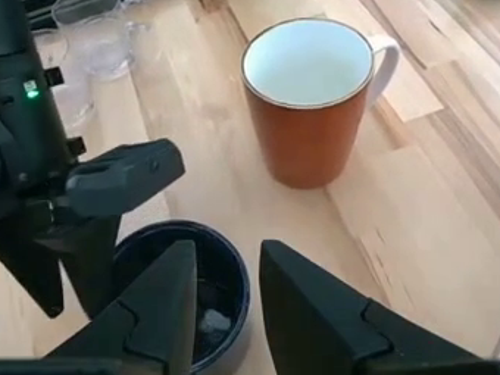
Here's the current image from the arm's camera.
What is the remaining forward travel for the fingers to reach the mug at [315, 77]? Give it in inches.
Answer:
Approximately 9.7 inches
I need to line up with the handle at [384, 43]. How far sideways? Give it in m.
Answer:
0.138 metres right
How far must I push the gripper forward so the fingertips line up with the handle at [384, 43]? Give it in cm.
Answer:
Approximately 28.2 centimetres
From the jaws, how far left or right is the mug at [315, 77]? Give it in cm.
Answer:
7.8 centimetres right
